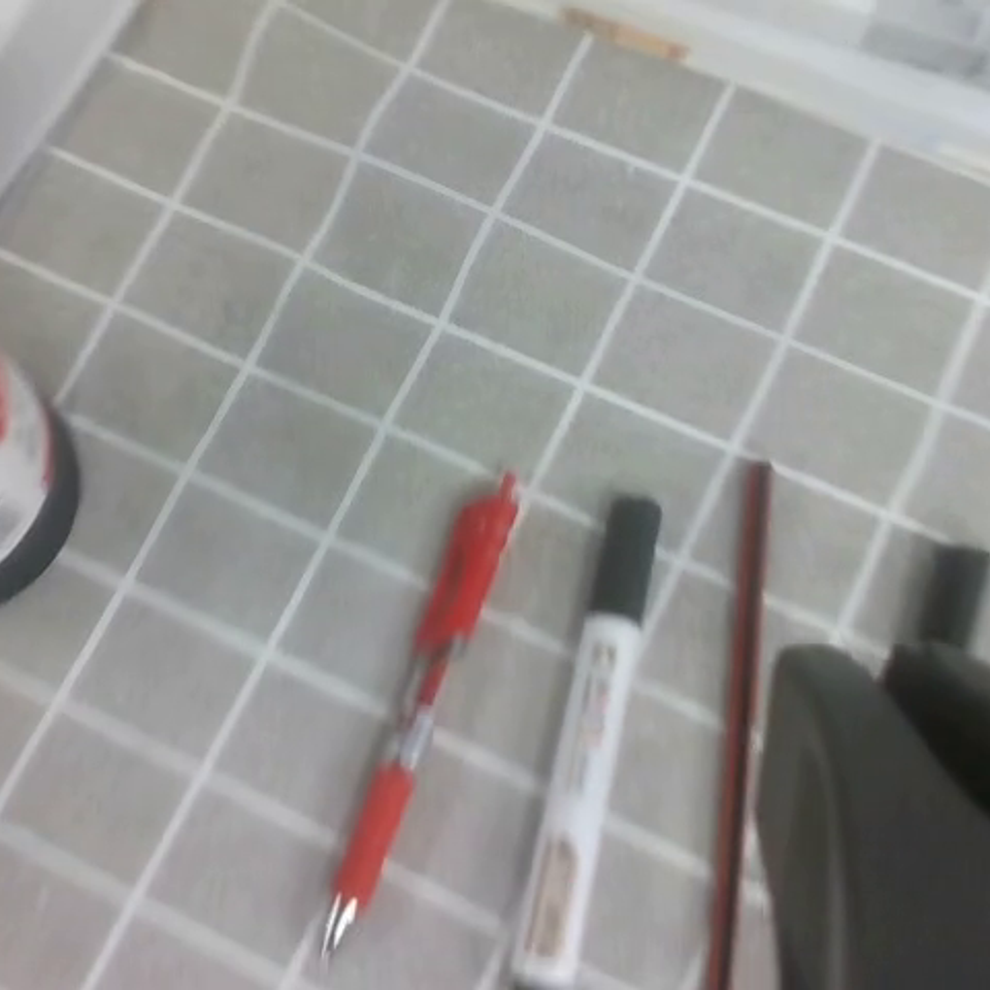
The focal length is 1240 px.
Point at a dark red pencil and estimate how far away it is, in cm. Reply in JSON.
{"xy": [741, 724], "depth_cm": 35.1}
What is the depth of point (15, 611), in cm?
37.4
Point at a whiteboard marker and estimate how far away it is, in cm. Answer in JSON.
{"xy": [958, 590], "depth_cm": 34.6}
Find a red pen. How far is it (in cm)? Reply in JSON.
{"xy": [423, 712], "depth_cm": 35.1}
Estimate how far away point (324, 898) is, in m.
0.35
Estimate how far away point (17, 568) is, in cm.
35.7
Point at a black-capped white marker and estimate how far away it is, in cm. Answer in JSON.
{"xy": [586, 762], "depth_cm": 33.9}
